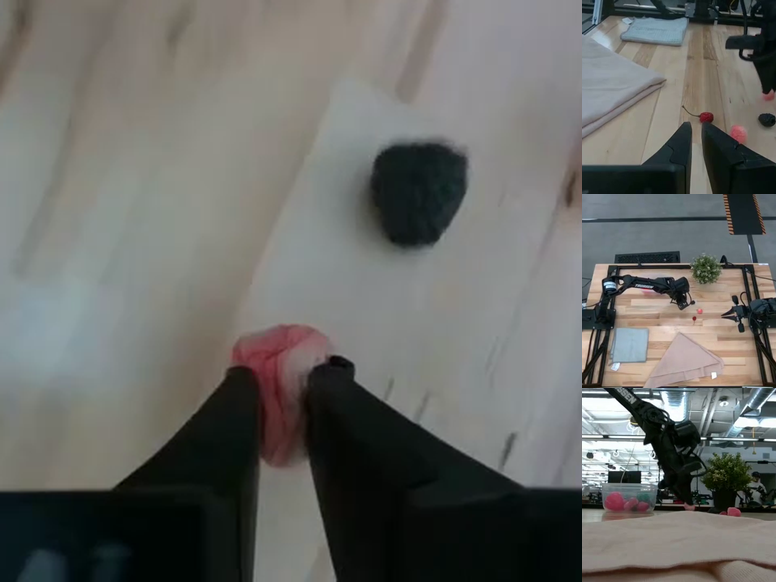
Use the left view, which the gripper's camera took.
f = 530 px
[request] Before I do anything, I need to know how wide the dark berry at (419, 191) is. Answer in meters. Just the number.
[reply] 0.024
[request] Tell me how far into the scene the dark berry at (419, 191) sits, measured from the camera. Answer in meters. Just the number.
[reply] 0.130
